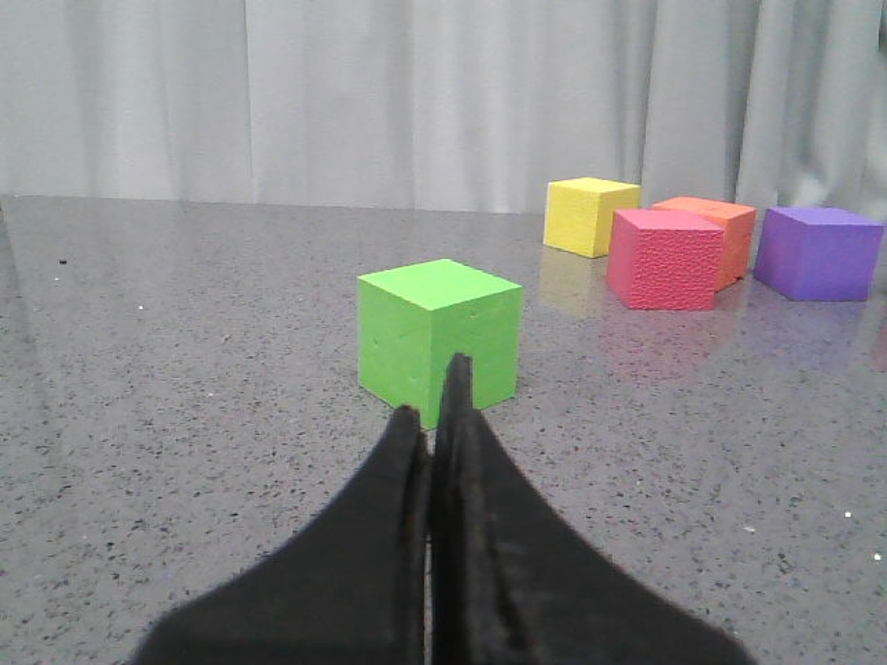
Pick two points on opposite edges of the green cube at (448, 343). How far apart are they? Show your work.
Physical span ~ 8.0 cm
Endpoints: (359, 343), (517, 343)
Span in pixels = 517 - 359 = 158 px
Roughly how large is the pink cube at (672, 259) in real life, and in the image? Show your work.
Physical span ~ 7.7 cm
Endpoints: (610, 257), (720, 262)
Span in pixels = sqrt((720 - 610)**2 + (262 - 257)**2) = 110 px
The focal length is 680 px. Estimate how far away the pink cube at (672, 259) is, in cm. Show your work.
Distance from the camera = focal length * physical span / span in pixels = 680 * 7.7 / 110 = 47.6 cm
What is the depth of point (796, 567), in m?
0.243
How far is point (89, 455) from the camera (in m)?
0.294
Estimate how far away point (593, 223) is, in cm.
60.2
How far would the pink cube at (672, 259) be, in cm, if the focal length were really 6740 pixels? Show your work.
Distance from the camera = focal length * physical span / span in pixels = 6740 * 7.7 / 110 = 471.8 cm
